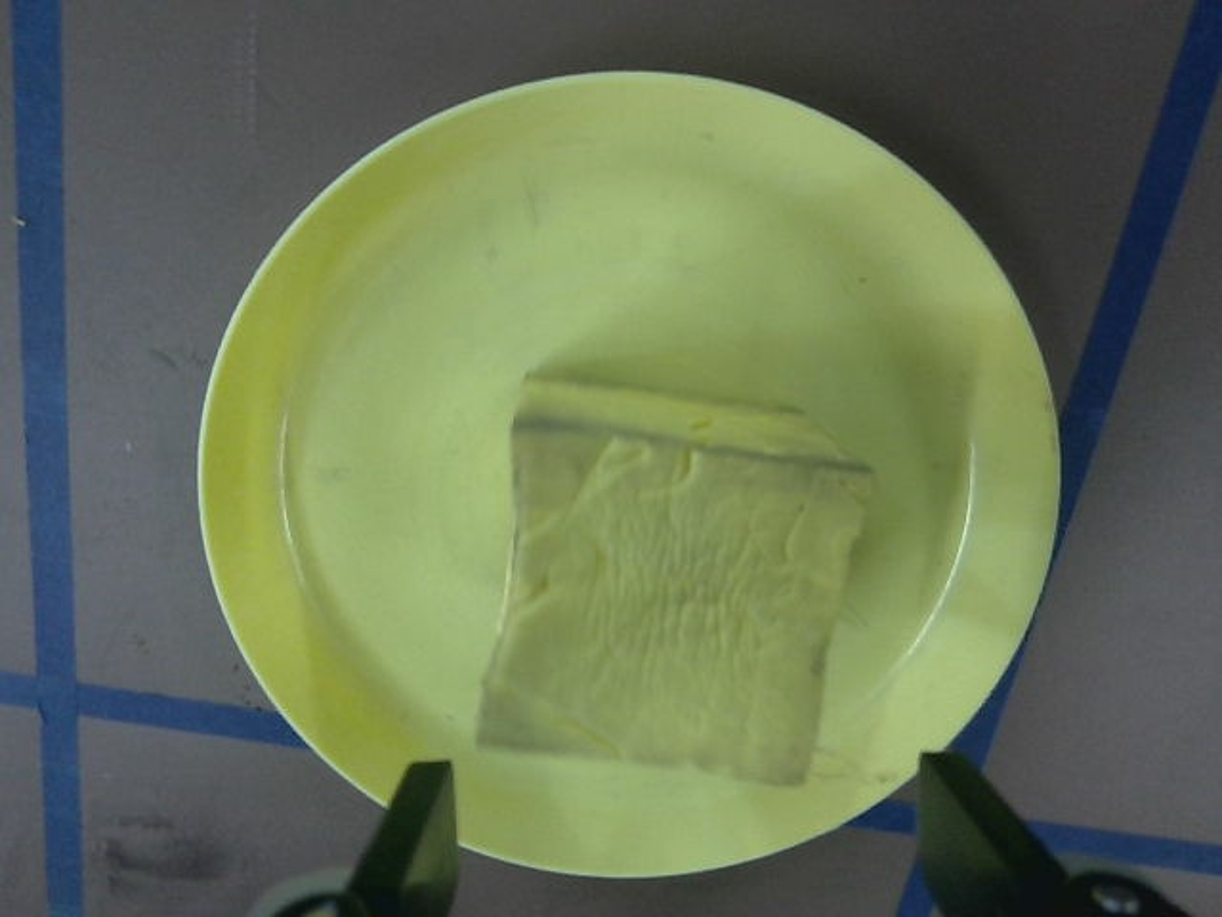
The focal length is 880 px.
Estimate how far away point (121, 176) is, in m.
0.188
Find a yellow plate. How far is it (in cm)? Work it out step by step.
Pixel: (684, 234)
Edge pixels: (201, 473), (1056, 473)
Size in the image = 1056 - 201 = 855 px
Real size ~ 18.2 cm
Depth = focal length * real size / size in the image = 880 * 18.2 / 855 = 18.7 cm
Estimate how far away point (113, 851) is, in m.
0.243
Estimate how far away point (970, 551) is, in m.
0.204
